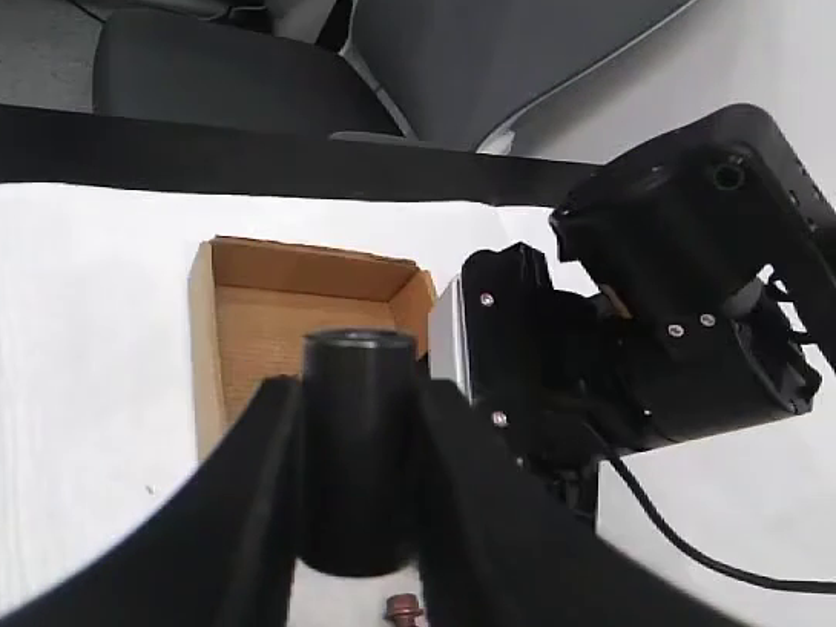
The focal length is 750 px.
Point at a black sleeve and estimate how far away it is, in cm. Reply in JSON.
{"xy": [359, 403], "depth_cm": 11.0}
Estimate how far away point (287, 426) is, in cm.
9.8
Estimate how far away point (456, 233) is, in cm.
61.6
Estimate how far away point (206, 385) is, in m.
0.396
